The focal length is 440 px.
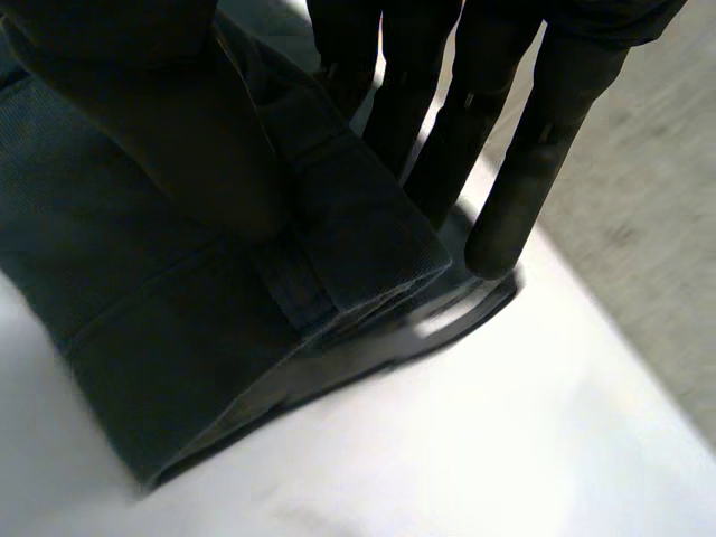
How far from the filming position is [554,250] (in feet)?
1.87

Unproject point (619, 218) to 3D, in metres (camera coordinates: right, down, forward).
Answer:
(0.317, -0.055, 0.524)

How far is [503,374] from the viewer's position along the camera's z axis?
0.28m

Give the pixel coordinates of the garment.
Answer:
(169, 348)

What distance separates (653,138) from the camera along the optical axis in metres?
0.49

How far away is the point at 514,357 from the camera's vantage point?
299 millimetres

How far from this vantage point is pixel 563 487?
25.0 centimetres

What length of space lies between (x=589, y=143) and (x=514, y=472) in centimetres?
44.7

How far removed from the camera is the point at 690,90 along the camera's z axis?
469mm

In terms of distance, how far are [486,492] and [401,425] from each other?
0.06 metres

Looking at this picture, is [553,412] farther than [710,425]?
No

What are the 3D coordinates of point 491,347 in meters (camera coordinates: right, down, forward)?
(0.090, 0.054, 0.287)

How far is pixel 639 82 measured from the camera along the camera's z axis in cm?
49.4

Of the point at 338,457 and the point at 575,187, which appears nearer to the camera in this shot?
the point at 338,457

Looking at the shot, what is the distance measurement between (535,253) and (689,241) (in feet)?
0.54

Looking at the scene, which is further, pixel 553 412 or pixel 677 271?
pixel 677 271

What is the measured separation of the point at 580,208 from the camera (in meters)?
0.55

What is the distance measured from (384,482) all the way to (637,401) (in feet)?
1.25
